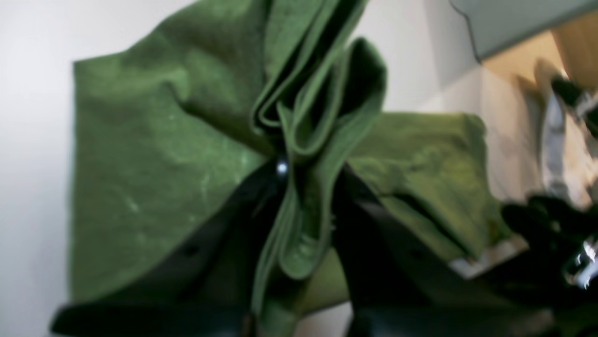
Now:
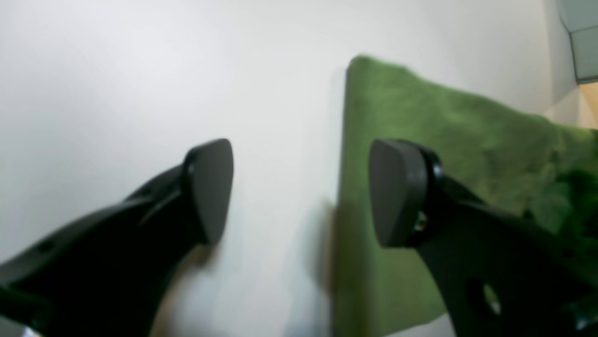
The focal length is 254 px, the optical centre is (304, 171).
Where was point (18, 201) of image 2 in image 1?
out of view
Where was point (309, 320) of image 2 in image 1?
out of view
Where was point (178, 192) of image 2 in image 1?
on the gripper
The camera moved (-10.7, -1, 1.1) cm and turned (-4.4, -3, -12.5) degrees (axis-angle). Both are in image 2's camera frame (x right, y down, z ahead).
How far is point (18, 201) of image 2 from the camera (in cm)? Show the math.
In image 1: out of view, so can't triangulate
Estimated depth: about 9.3 cm
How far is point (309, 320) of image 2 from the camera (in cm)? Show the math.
In image 1: out of view, so can't triangulate
Estimated depth: about 13.9 cm
